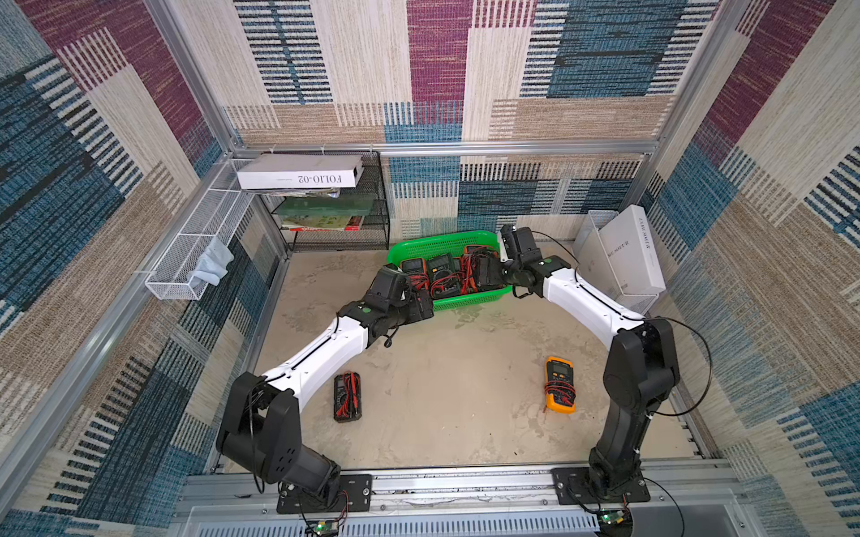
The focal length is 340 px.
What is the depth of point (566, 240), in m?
1.268
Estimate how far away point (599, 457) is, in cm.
66.0
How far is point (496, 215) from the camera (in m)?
1.187
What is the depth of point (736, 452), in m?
0.765
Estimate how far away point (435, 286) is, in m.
1.005
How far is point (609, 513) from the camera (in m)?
0.735
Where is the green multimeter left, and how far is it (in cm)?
(444, 283), 99.9 cm
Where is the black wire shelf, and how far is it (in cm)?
(356, 217), 106.6 cm
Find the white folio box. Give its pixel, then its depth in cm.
(304, 171), 82.2 cm
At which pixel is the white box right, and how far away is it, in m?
(629, 239), 0.955 m
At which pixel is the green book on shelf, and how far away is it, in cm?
(312, 205), 101.0 cm
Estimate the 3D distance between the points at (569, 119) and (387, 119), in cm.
49.3
